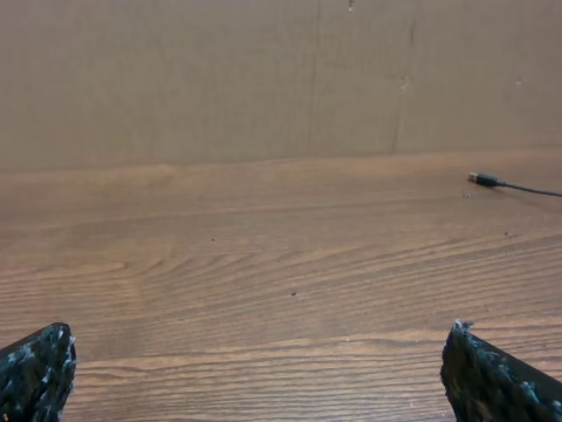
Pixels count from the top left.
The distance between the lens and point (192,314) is 32.6 centimetres.
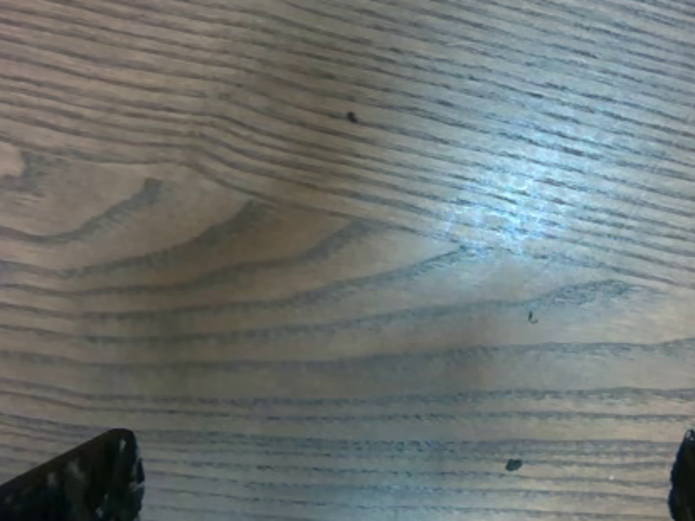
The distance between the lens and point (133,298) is 17.7 centimetres.
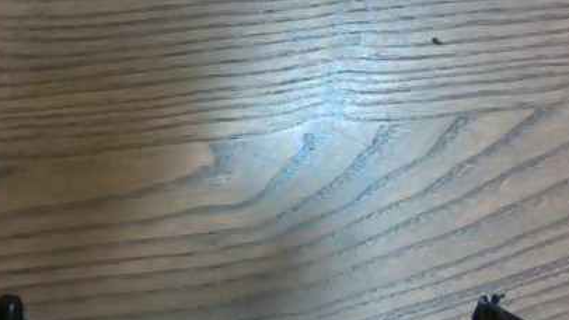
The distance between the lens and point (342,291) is 18.5 centimetres.
